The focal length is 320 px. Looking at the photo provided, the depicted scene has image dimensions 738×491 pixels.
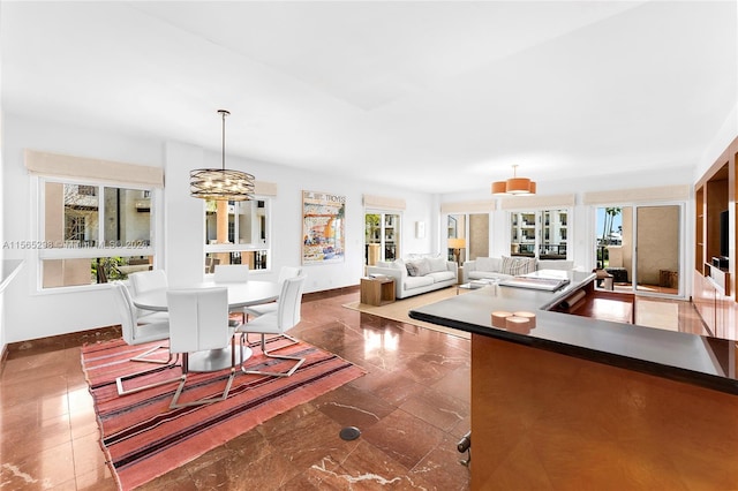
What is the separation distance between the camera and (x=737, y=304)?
2.96m

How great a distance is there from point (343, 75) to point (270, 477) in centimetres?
262

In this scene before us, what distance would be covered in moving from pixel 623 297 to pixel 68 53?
4720 mm

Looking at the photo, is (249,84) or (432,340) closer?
(249,84)

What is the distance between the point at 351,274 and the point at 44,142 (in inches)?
205

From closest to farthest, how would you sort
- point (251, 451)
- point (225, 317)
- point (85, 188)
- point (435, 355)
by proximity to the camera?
point (251, 451), point (225, 317), point (435, 355), point (85, 188)

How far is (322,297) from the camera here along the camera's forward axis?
6.41 meters

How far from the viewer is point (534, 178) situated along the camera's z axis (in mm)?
7086

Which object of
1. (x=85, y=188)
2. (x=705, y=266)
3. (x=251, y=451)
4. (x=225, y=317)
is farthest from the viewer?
(x=705, y=266)

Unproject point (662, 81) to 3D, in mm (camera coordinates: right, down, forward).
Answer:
(2463, -1379, 2705)

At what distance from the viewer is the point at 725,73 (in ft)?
8.48

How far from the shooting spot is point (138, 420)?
2195 mm

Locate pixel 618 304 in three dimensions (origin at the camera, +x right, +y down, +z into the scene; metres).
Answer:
(2.07, 0.49, 2.68)

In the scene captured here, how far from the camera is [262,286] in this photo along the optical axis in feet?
11.5

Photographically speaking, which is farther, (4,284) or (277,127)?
(277,127)

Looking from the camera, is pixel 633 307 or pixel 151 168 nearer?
pixel 633 307

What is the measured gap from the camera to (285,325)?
288cm

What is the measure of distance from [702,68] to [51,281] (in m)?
6.72

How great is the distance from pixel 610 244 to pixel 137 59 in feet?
28.0

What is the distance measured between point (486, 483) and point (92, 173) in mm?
4990

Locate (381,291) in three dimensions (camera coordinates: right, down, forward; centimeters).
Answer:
(21, 80, 569)

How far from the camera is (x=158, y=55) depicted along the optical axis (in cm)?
231

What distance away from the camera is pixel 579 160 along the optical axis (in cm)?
547
